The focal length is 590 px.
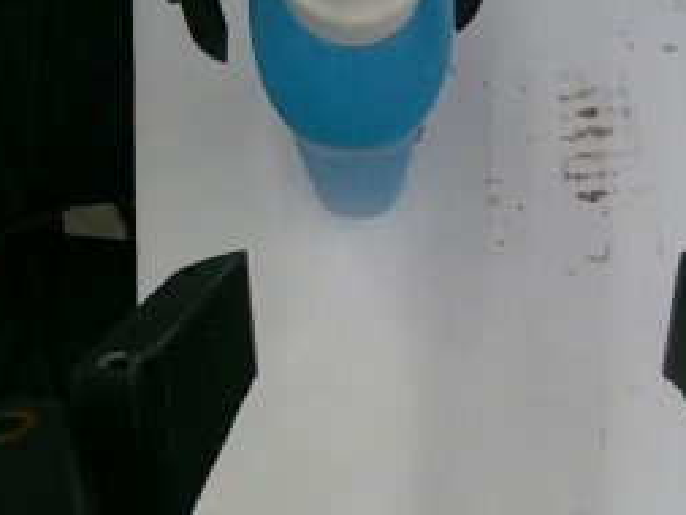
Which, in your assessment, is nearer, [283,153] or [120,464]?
[120,464]

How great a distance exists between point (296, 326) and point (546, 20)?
0.693 feet

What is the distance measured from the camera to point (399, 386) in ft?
0.99

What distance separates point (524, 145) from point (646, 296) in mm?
105

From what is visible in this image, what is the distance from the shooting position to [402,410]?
30.3cm

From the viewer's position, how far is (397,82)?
14.5 cm

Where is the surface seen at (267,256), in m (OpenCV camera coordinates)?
(-0.038, -0.001, 0.309)

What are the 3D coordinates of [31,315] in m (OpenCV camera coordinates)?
(-0.209, 0.039, 0.421)

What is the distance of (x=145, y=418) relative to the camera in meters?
0.07

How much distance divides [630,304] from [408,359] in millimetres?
122

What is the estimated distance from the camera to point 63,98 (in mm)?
425

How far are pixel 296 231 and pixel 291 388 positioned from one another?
0.264 feet

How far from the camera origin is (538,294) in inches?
11.91

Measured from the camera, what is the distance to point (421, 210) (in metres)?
0.31

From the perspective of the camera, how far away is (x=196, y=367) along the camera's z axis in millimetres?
81

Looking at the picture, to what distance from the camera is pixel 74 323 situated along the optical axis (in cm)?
42.9

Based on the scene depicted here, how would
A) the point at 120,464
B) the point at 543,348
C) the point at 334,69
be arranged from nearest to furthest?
the point at 120,464
the point at 334,69
the point at 543,348

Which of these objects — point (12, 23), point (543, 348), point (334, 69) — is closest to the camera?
point (334, 69)

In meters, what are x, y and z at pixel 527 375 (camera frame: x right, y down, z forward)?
(0.097, 0.062, 0.301)

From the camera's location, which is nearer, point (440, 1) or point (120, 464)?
point (120, 464)

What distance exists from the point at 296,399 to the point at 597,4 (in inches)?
10.49

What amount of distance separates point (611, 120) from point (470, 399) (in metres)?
0.17
